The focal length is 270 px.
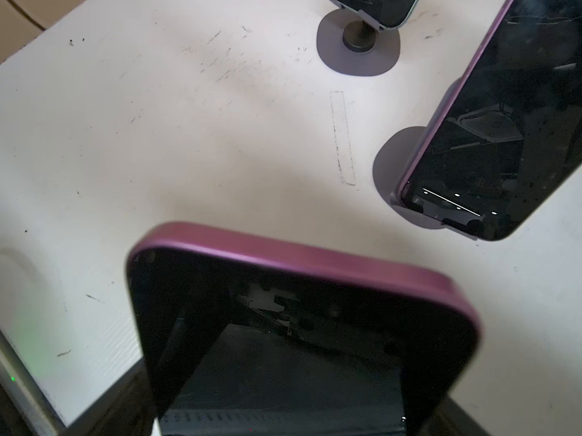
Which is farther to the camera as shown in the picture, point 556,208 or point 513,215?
point 556,208

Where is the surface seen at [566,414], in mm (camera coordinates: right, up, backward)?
(178, -120, -189)

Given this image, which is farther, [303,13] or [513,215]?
[303,13]

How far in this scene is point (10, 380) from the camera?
0.586 feet

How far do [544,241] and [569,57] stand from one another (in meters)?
0.145

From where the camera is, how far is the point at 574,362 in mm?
198

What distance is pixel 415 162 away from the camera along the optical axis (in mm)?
172

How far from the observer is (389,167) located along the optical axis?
0.235m

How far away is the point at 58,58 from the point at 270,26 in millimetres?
220

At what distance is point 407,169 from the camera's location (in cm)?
17.8

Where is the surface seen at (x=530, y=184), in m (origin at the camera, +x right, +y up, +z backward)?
(0.133, 0.018, -0.160)

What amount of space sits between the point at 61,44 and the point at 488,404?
0.474 metres

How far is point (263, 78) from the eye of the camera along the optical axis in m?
0.260

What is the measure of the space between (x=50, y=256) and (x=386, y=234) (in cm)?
26.8

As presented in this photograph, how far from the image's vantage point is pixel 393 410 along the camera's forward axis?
0.069m

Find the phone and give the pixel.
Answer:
[296, 322]

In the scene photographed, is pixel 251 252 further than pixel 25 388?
No

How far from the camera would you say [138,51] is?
0.873 feet
